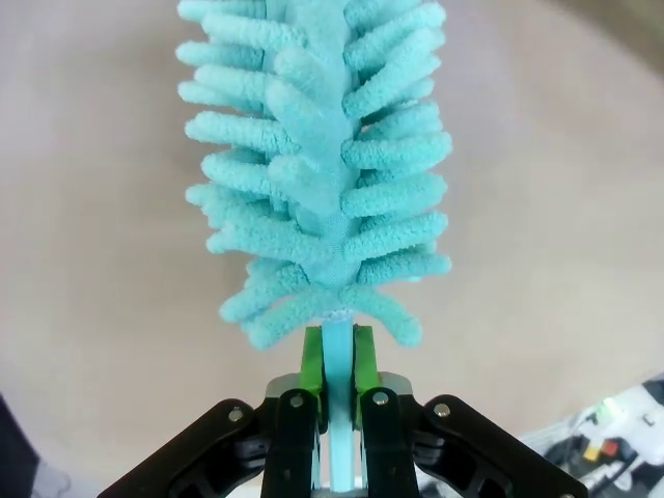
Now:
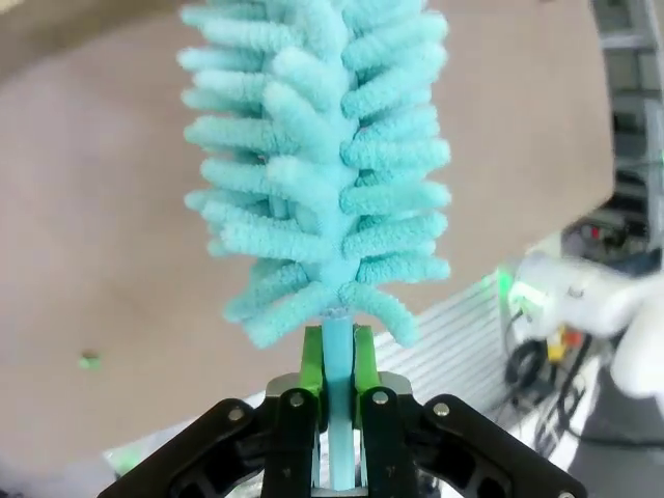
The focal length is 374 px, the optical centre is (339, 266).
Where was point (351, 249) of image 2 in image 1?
moved
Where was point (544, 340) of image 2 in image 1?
[587, 442]
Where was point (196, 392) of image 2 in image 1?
hidden
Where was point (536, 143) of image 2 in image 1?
out of view
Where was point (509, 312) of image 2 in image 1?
[581, 412]
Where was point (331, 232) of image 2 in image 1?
moved
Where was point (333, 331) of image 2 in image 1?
moved
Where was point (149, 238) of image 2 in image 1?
[477, 276]
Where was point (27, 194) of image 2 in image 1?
hidden
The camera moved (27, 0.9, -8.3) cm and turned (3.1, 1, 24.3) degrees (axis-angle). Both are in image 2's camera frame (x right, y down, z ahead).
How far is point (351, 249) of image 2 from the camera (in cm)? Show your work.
Match in image 1: it moved, so can't triangulate
Depth by eye: about 9.6 cm
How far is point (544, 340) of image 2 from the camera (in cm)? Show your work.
Match in image 1: (587, 442)
Lens distortion: too large to triangulate
Depth by eye: about 83.8 cm
